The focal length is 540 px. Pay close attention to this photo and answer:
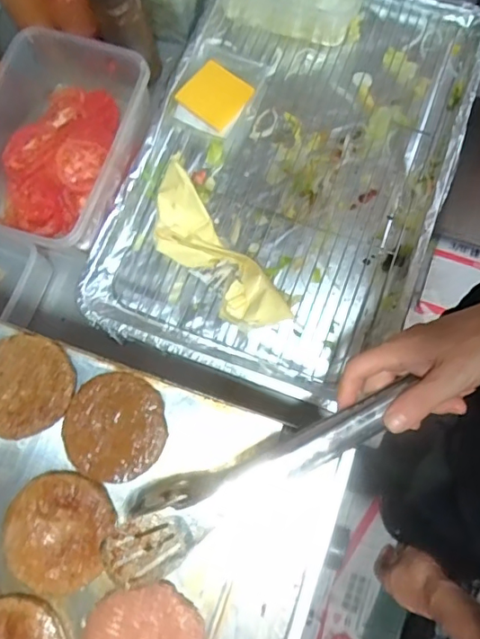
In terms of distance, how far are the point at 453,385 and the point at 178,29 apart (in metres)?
0.597

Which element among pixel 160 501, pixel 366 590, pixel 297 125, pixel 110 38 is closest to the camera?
pixel 160 501

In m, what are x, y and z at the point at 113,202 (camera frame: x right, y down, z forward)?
(-0.159, -0.149, 0.688)

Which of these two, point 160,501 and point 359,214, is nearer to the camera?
point 160,501

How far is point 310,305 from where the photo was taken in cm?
66.8

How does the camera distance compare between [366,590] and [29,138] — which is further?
[366,590]

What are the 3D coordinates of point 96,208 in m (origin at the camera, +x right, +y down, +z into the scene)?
(-0.178, -0.140, 0.678)

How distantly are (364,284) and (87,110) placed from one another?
420 mm

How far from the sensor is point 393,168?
69.2 centimetres

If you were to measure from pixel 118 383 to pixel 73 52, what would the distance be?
443mm

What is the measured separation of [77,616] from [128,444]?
0.486 ft

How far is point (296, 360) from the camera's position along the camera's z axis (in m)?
0.650

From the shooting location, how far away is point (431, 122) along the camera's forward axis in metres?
0.689

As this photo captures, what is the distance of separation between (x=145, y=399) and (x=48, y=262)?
283 millimetres

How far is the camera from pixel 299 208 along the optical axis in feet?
2.259

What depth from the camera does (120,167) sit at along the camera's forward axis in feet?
2.257

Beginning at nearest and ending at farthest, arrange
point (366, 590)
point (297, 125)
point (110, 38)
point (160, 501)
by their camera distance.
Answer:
1. point (160, 501)
2. point (110, 38)
3. point (297, 125)
4. point (366, 590)

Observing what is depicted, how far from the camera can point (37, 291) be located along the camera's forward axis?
693mm

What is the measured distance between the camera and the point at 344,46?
2.330 ft

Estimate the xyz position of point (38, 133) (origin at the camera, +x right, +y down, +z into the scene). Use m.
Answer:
(-0.252, -0.234, 0.678)

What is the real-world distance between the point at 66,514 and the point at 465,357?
0.352 metres

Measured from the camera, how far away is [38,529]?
1.570ft
